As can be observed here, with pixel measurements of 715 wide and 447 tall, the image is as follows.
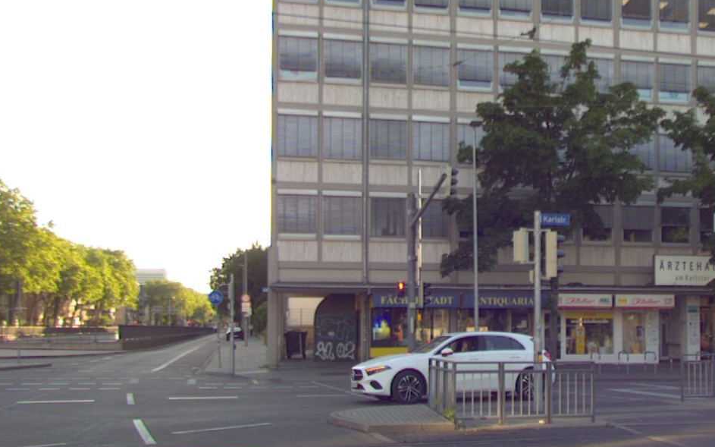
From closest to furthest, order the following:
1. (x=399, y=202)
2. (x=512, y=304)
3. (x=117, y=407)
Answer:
(x=117, y=407) < (x=512, y=304) < (x=399, y=202)

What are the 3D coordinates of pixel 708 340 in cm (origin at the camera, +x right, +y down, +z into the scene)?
(1549, 495, 3154)

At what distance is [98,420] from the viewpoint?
1295 centimetres

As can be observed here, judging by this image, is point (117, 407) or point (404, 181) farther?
point (404, 181)

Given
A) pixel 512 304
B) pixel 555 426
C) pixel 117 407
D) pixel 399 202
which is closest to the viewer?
pixel 555 426

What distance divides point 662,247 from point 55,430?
86.7 ft

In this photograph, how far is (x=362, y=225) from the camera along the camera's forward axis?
30.6m

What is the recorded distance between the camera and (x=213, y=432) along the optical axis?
1122 cm

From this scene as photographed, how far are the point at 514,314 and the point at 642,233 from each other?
281 inches

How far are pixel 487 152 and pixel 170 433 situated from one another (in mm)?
18935

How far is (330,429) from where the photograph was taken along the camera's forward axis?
438 inches

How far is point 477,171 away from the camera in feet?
102

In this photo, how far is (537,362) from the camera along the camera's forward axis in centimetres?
1300

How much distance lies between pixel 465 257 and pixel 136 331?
33.5 meters

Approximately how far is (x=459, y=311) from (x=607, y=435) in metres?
20.1

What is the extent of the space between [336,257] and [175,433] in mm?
19435

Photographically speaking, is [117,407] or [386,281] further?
[386,281]

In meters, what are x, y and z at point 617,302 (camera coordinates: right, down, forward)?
(11.03, 3.21, 30.86)

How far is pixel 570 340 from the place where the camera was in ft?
101

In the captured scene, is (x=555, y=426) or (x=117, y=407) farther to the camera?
(x=117, y=407)

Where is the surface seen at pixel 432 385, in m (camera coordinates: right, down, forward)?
(1.30, 2.70, 12.82)

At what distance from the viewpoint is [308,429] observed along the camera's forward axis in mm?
11244

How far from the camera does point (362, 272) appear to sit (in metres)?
30.4
